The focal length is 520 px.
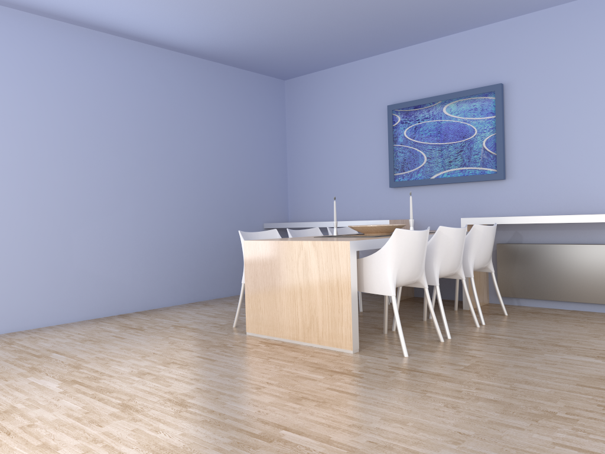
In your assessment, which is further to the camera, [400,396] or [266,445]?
[400,396]

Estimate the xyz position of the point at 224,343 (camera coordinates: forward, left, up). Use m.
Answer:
(3.72, 0.56, -0.83)

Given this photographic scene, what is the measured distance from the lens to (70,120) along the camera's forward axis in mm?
4731

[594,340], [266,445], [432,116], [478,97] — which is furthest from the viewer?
[432,116]

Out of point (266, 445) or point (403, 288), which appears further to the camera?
point (403, 288)

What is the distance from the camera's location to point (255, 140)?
6.44 m

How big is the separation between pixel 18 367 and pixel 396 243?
248cm

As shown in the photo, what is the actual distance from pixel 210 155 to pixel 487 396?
426 centimetres

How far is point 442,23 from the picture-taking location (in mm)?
4986

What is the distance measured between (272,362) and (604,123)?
3442mm

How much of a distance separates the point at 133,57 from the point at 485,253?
382 centimetres

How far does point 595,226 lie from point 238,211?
12.1ft

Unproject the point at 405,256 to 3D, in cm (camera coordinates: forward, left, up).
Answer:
(335, -65, -19)

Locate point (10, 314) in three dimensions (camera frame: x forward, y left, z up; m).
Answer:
(4.33, 2.42, -0.73)

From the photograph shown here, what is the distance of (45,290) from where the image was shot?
179 inches

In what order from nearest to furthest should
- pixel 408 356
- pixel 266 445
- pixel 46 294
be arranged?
pixel 266 445 → pixel 408 356 → pixel 46 294

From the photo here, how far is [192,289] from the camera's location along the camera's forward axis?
5.70 metres

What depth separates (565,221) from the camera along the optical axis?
4.22 meters

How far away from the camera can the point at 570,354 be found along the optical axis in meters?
3.16

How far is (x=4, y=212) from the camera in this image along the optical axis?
4311 millimetres

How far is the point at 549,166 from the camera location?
4.72 m

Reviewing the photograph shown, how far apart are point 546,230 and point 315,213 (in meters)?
2.75

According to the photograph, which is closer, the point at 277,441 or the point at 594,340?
the point at 277,441
